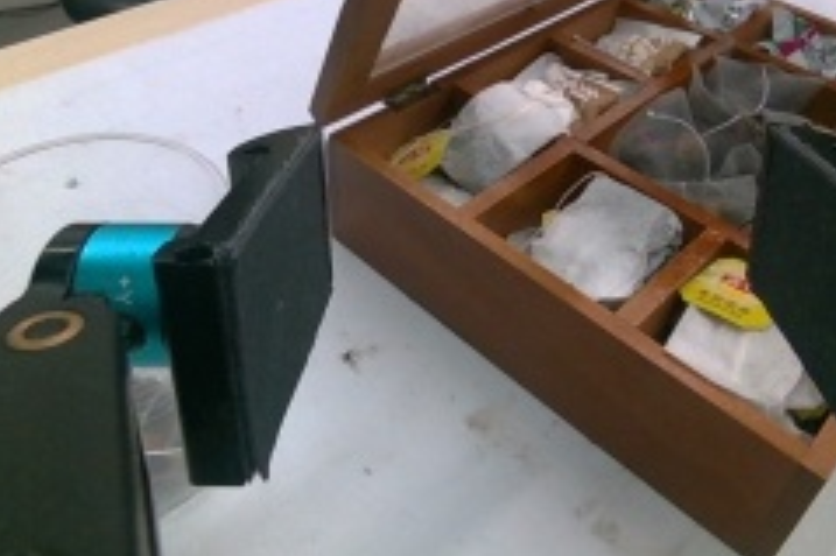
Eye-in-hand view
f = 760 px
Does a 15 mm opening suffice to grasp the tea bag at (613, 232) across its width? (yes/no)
no
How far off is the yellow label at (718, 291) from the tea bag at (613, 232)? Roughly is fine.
38 mm
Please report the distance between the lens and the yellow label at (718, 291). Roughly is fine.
233 mm
